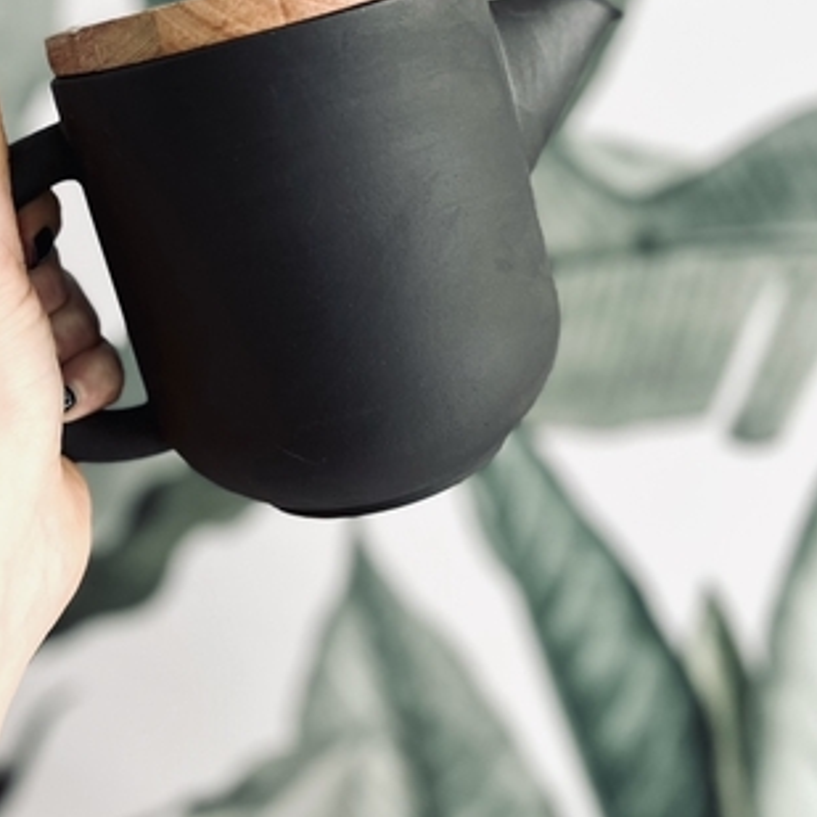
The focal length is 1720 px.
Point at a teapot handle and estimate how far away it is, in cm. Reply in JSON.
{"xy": [104, 424], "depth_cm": 49.4}
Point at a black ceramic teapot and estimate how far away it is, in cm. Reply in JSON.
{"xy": [323, 218], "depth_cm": 42.5}
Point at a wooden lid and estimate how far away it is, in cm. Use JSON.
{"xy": [271, 1], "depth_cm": 41.6}
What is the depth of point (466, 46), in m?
0.437
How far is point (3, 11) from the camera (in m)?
0.642
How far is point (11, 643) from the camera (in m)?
0.491
